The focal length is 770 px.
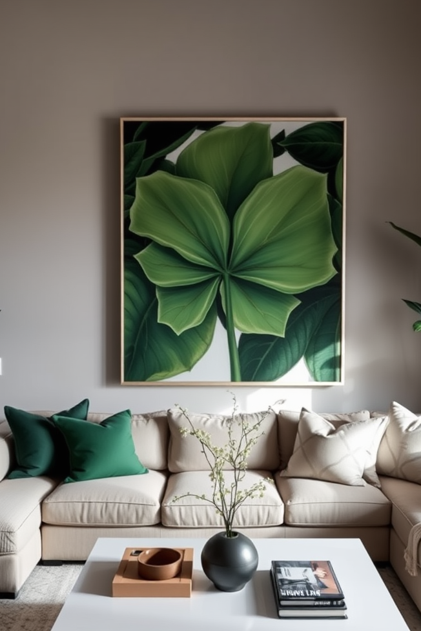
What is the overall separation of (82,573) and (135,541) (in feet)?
1.20

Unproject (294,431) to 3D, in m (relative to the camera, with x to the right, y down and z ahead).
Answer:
(0.47, 0.66, 4.30)

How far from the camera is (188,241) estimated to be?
4670mm

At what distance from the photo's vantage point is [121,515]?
12.2ft

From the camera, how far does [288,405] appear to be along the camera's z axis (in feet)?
15.4

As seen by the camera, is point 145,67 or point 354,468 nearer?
point 354,468

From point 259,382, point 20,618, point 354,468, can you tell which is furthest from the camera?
point 259,382

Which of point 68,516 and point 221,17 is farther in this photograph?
point 221,17

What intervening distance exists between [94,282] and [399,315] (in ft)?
6.15

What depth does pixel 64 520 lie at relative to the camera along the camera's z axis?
147 inches

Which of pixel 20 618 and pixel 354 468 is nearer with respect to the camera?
pixel 20 618

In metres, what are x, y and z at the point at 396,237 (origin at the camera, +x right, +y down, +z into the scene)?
(1.13, -0.47, 4.68)

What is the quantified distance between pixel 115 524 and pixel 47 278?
5.52 feet

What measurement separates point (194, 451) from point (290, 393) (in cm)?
79

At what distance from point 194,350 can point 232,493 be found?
47.2 inches

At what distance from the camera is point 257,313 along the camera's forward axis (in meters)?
4.66

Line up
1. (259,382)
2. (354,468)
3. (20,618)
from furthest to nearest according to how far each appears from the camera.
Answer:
1. (259,382)
2. (354,468)
3. (20,618)

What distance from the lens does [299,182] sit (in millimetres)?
4656

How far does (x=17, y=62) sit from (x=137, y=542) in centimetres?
306

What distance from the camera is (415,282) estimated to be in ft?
15.4

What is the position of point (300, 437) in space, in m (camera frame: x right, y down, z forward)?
(0.49, 0.67, 4.12)

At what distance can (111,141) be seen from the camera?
4.72 metres

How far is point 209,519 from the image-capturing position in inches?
145
